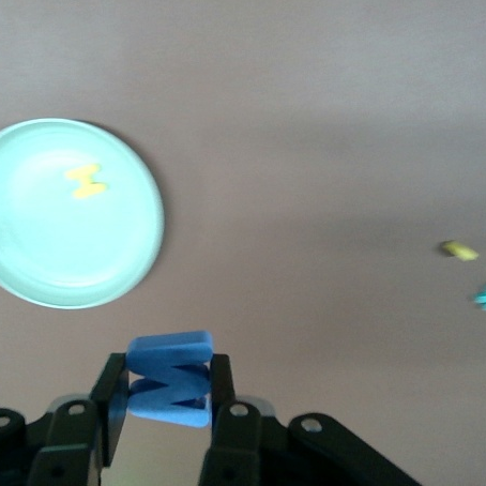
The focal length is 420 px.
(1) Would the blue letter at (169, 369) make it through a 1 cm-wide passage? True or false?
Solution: False
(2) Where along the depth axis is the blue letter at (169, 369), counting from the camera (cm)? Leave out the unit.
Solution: 14.3
